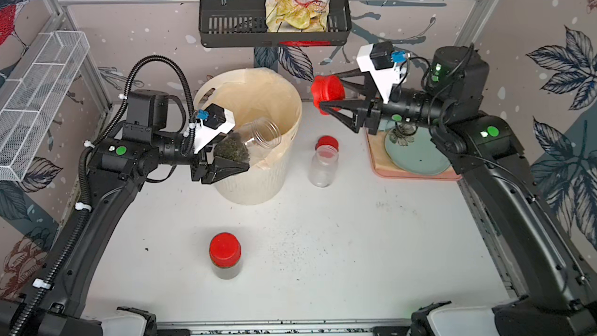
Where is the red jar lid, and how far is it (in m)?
(326, 139), 1.125 m
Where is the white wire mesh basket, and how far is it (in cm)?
(28, 101), 81.1 cm
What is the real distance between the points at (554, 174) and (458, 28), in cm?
51.5
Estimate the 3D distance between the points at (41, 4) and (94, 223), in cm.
76.9
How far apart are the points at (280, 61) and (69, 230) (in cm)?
88.9
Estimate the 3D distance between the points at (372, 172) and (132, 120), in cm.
75.7
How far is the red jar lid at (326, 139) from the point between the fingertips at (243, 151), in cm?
52.9
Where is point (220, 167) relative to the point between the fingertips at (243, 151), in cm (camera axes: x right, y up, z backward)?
-3.8, -2.3, 7.2
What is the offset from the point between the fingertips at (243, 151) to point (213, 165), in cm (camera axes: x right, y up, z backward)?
-5.0, -2.0, 7.4
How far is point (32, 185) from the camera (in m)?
0.885
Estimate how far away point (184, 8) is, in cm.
102.6
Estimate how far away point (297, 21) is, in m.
0.897
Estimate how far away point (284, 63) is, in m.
1.188
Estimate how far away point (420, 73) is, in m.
1.215
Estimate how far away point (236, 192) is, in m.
0.908
